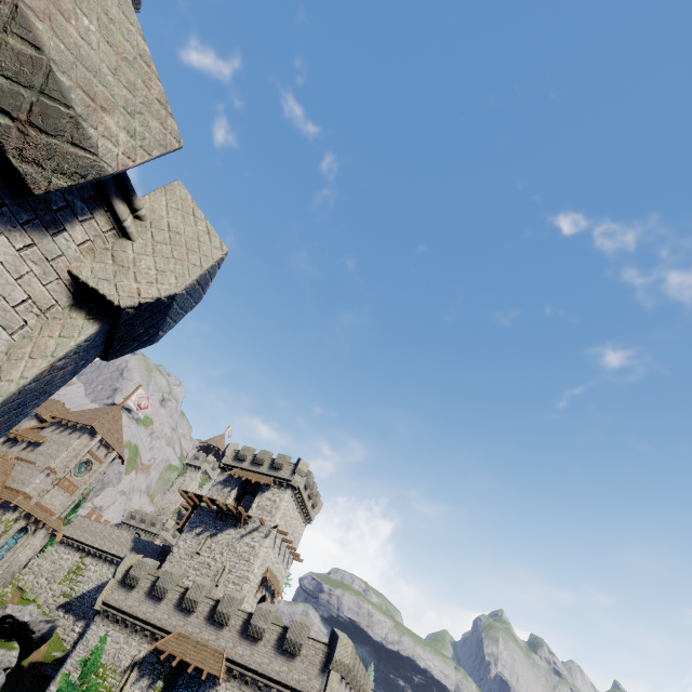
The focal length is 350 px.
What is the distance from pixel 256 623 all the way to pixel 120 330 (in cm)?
3035

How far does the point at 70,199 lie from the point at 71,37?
1365mm

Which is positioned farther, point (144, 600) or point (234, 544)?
point (234, 544)

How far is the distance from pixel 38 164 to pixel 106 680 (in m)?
36.9

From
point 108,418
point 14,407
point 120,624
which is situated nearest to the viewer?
point 14,407

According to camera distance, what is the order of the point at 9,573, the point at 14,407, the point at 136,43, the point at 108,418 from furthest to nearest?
the point at 108,418 > the point at 9,573 > the point at 136,43 > the point at 14,407

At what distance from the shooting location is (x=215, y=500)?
1506 inches

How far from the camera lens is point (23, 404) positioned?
340 cm

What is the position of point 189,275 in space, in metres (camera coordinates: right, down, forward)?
(-1.99, -0.90, 4.41)

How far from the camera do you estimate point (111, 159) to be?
337cm

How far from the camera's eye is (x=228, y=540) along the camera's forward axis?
36781 mm

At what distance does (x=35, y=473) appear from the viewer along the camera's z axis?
35.7 m

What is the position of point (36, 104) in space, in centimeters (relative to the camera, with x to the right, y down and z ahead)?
(-255, -199, 284)

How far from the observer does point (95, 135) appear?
10.5 ft

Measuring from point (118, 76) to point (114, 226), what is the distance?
1473 millimetres

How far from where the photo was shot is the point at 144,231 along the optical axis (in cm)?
432

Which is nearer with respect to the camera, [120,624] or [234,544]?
[120,624]

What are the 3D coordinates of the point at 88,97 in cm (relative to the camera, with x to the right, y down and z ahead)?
(-232, -223, 311)

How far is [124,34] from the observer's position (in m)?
3.36

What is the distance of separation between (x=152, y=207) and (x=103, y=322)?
177cm

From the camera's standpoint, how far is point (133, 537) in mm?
45531

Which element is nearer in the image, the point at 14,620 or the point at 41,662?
the point at 14,620

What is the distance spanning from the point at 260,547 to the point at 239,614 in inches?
360
